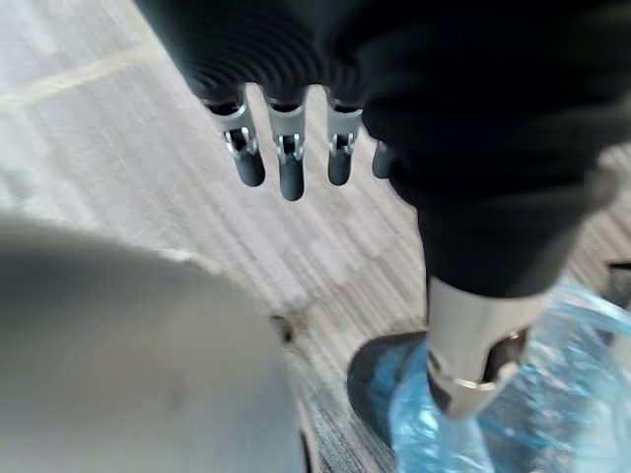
Input: Camera distance of the spot at pixel (297, 101) (cm)? Number only.
Output: 11.6
Input: Who's closer to the camera, the spot at pixel (143, 279) or the spot at pixel (331, 236)?
Output: spot at pixel (143, 279)
Input: Camera distance of the spot at pixel (322, 341) (cm)? Number only.
Output: 56.4
Input: The spot at pixel (283, 75) or the spot at pixel (124, 211), which one's closer?
Output: spot at pixel (283, 75)
